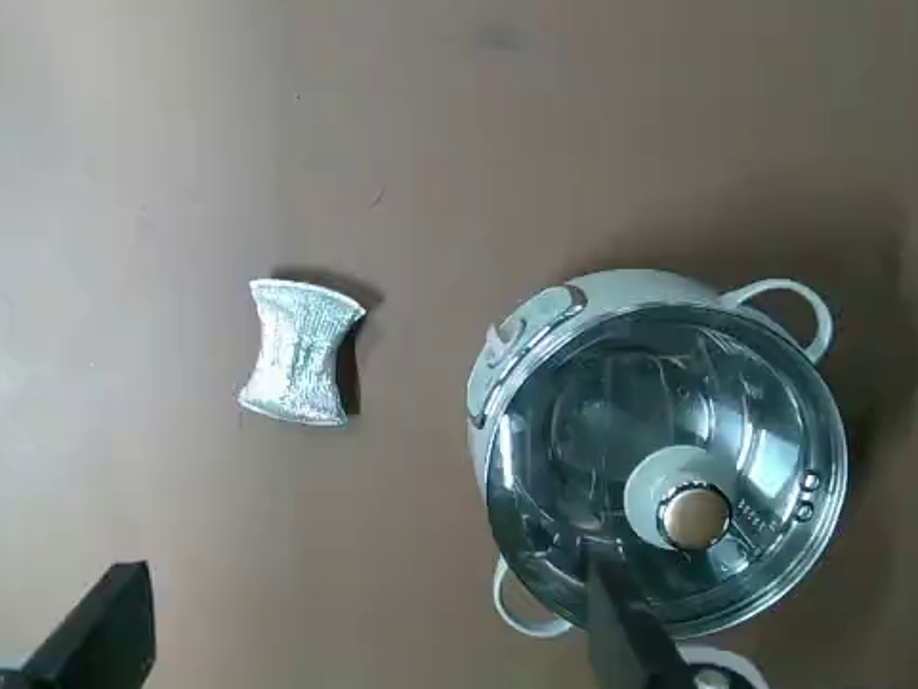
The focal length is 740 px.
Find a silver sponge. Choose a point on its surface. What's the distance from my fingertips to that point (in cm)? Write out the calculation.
Where the fingertips would meet: pixel (378, 569), depth ≈ 15.6 cm
Silver sponge: pixel (298, 348), depth ≈ 59.3 cm
Ahead = object depth - fingertip depth = 59.3 - 15.6 = 43.7 cm
Right of the fingertips ≈ -8.7 cm
Down from the fingertips ≈ -2.4 cm
Distance = √(ahead² + right² + down²) = √(43.7² + (-8.7)² + (-2.4)²) = 44.6 cm
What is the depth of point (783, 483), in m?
0.50
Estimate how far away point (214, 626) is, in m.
0.67
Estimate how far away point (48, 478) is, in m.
0.64
